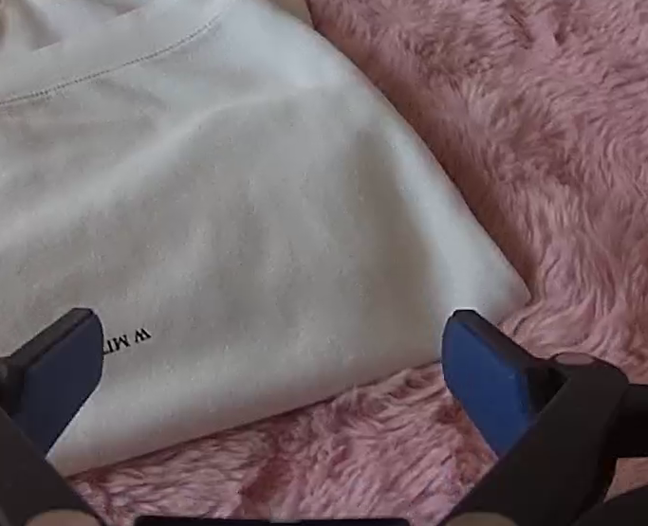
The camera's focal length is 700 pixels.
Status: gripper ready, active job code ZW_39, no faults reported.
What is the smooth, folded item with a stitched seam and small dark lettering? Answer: It is a folded piece of clothing that looks like a T-shirt.
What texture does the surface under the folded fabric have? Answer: It has a fluffy, shaggy texture like long-pile faux fur.
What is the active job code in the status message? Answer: The active job code is ZW_39.
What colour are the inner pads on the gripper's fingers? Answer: Dark blue.
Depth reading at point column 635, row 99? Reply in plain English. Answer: Point column 635, row 99 has a depth from the camera of 9.9 inches.
